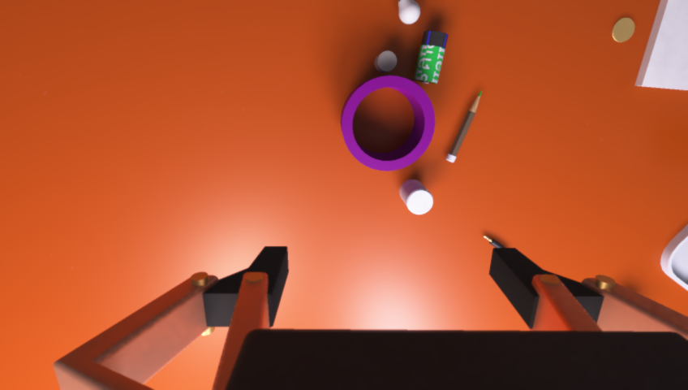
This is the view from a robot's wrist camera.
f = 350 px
Operator: how far is it the plug @ (493, 242) to the coin @ (623, 29)
Options: 15.4 centimetres | 28.0 centimetres | 50.7 centimetres | 8.5 centimetres
Robot: 28.0 centimetres
Operator: Tell me the distance from the viewpoint to the coin @ (623, 29).
Options: 39.1 centimetres | 6.0 centimetres | 11.2 centimetres | 20.9 centimetres
Robot: 39.1 centimetres
Operator: does pixel (456, 218) sit closer to the lens than the cylinder @ (416, 197) does
Options: No | Yes
Robot: No
Operator: What's the distance from my viewpoint to the pencil @ (463, 130)?
Options: 7.7 centimetres | 13.4 centimetres | 23.4 centimetres | 40.9 centimetres
Robot: 40.9 centimetres
Operator: i need the depth for the bulb @ (408, 10)
Options: 35.9 centimetres | 17.4 centimetres | 74.1 centimetres
Robot: 35.9 centimetres
Operator: The pencil @ (463, 130) is how far from the battery @ (431, 57)?
Options: 9.3 centimetres | 15.9 centimetres
Robot: 9.3 centimetres
Operator: how far between pixel (395, 229) and the cylinder @ (416, 197)
Options: 3.7 centimetres | 7.5 centimetres | 1.8 centimetres | 0.9 centimetres
Robot: 7.5 centimetres
Operator: Depth-wise, which is further back, the cap @ (385, 62) or the plug @ (493, 242)?
Options: the plug | the cap
Robot: the plug
